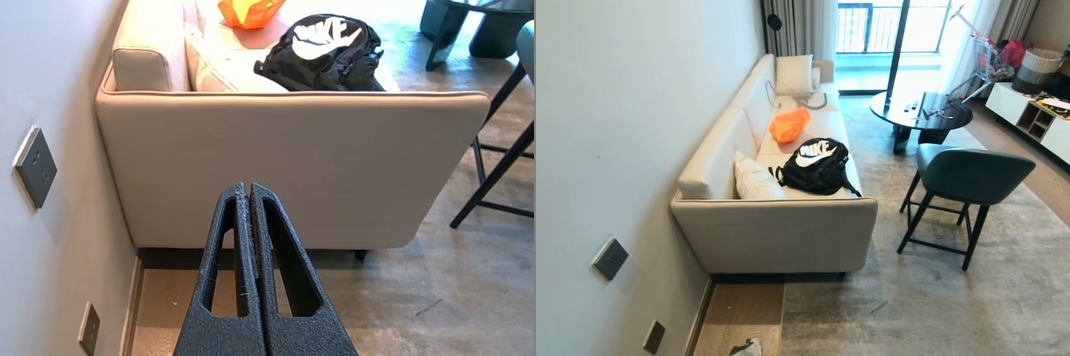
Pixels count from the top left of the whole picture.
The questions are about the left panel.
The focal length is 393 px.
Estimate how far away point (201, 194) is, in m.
1.00
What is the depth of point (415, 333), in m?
1.16
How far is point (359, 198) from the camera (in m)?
1.01
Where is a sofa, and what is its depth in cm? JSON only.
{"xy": [291, 170], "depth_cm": 93.7}
